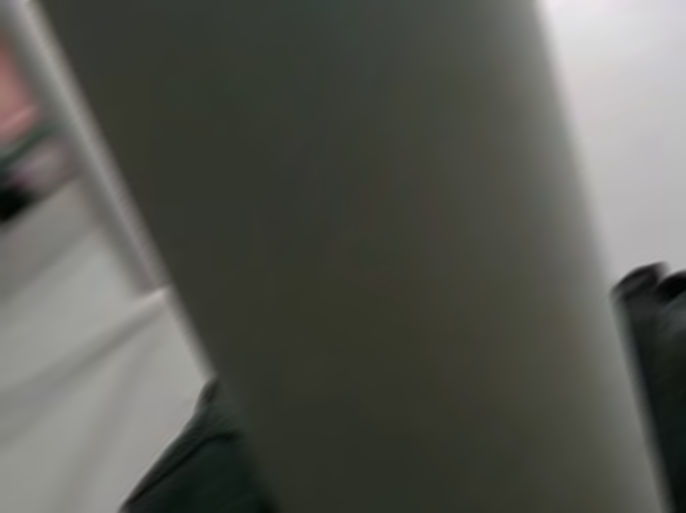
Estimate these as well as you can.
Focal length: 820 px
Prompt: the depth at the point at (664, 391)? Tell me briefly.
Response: Approximately 0.072 m.

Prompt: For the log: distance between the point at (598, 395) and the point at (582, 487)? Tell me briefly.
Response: Looks like 0.007 m.

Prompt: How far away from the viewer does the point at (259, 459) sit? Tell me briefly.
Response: Depth: 0.064 m.

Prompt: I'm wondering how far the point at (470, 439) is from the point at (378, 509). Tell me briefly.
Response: Somewhere around 0.009 m.

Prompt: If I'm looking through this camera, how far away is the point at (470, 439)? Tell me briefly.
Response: Its depth is about 0.058 m.

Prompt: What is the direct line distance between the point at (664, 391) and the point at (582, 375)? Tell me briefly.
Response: I get 0.018 m.

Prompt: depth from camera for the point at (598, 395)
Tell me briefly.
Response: 0.060 m from the camera.

